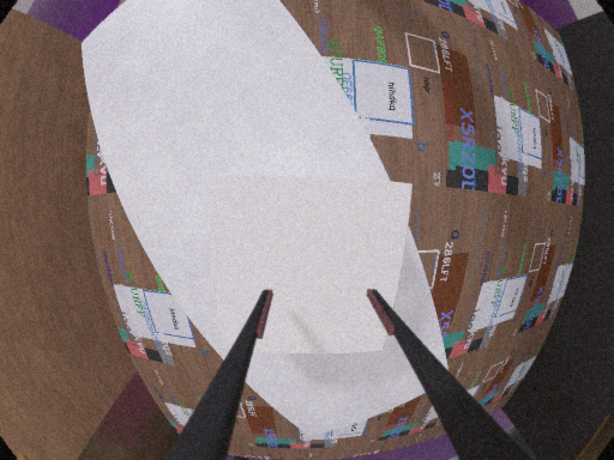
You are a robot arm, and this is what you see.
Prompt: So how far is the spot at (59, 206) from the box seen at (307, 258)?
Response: 54.0 centimeters

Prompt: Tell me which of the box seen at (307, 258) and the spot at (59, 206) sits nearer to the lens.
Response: The box seen at (307, 258) is closer to the camera.

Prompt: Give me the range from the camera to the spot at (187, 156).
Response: Depth: 17.4 centimeters.

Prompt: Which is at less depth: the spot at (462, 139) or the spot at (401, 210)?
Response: It's the spot at (401, 210).

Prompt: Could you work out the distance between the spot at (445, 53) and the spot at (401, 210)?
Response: They're about 19.6 centimeters apart.

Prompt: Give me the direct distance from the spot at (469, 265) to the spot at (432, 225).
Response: I get 7.3 centimeters.

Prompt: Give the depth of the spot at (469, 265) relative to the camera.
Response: Maybe 20.4 centimeters.

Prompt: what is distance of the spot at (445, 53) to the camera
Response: Maybe 15.5 centimeters.

